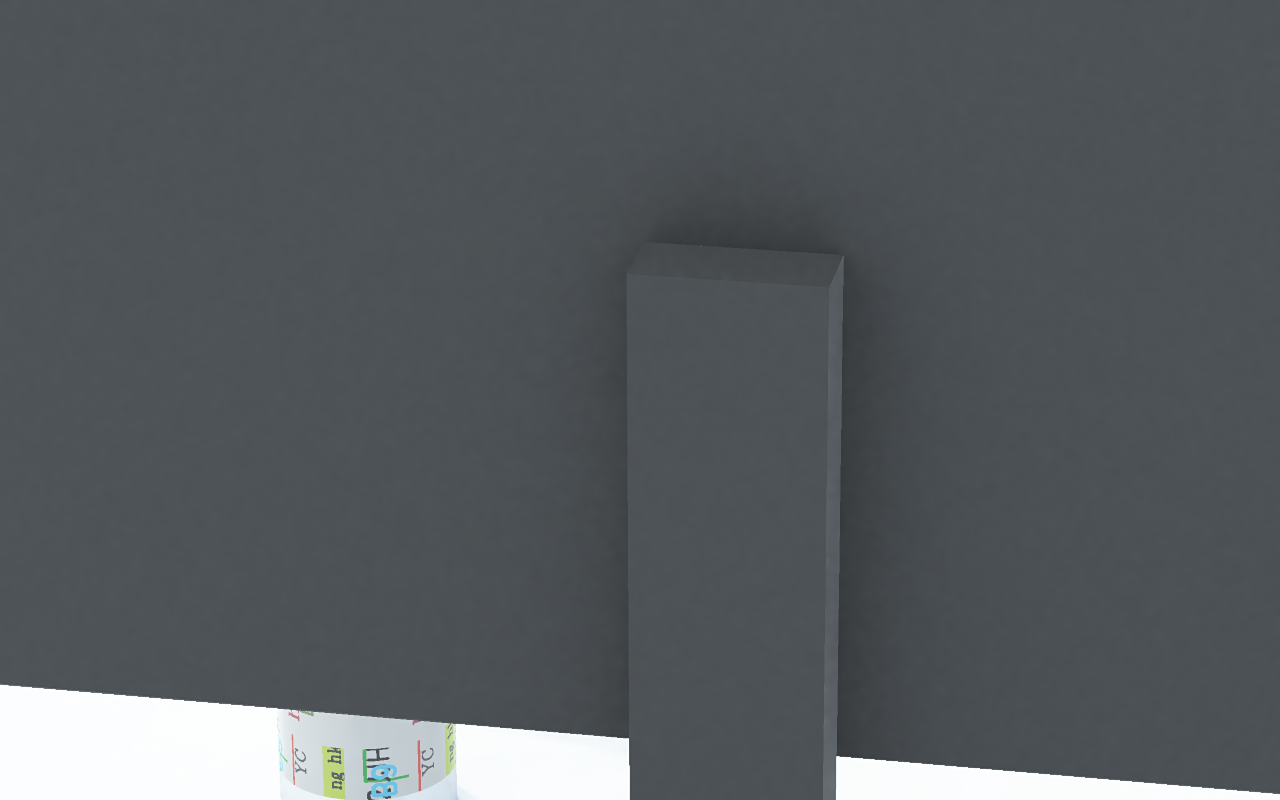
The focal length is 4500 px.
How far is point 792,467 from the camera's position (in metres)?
1.219

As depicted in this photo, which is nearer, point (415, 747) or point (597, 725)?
point (597, 725)

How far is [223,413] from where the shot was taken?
1.277 m

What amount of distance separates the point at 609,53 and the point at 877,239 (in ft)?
0.289

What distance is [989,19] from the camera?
1.189 meters

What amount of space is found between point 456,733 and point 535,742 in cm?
2.9

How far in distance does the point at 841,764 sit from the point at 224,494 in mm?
342

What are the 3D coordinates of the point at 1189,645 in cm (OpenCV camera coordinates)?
(15.2, 6.8, 124.5)

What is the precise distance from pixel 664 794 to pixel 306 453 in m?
0.140

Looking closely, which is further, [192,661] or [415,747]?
[415,747]

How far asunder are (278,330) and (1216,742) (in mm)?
286

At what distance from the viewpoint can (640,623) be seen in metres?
1.246

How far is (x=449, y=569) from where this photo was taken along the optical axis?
128.1cm

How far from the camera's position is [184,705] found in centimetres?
159.9

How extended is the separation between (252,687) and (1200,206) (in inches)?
12.39

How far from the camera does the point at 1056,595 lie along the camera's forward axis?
1248 mm

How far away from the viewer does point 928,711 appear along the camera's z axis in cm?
126.9

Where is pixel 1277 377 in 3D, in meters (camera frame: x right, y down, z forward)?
(0.171, -0.006, 1.211)

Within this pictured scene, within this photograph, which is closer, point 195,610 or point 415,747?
point 195,610

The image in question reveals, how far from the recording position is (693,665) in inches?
49.13

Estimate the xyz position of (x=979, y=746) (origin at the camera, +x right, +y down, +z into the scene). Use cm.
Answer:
(9.6, 9.8, 127.0)
